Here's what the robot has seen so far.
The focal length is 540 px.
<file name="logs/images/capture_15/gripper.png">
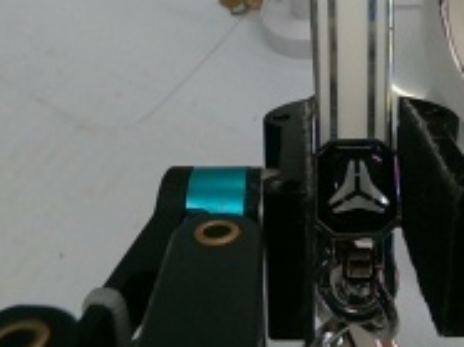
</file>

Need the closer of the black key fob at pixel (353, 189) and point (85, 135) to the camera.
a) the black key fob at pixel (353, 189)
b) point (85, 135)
a
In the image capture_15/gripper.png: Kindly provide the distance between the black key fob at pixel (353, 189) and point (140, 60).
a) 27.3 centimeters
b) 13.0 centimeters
a
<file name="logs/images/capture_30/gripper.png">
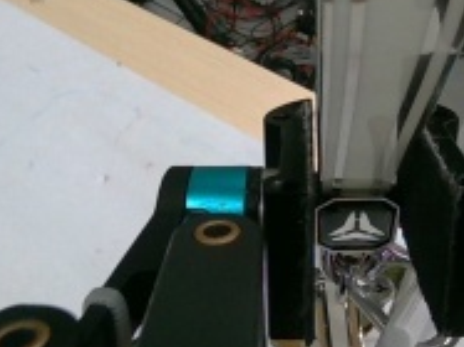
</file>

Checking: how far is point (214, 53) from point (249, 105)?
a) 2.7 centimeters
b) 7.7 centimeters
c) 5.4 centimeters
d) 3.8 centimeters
b
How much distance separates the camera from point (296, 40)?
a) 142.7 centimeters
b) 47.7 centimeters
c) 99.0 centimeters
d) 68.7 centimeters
a
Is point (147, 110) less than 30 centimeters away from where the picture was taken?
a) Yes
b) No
b
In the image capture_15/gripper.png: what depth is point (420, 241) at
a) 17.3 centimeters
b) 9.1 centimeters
b
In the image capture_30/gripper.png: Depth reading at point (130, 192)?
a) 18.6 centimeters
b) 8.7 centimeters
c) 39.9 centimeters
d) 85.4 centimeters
c
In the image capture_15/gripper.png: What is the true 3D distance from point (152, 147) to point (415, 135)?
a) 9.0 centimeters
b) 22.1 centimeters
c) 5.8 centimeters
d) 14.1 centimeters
b
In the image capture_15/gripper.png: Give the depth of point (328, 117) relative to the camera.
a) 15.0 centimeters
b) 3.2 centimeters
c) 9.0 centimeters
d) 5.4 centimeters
c
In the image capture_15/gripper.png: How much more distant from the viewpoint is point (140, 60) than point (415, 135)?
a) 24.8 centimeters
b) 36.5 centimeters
a
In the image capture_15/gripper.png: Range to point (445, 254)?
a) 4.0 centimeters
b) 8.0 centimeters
b
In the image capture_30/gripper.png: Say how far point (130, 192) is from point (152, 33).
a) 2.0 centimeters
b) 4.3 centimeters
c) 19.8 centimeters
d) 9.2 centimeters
c
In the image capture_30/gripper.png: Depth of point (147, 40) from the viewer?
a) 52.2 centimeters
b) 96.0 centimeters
a
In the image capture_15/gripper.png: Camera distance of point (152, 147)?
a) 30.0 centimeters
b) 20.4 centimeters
a
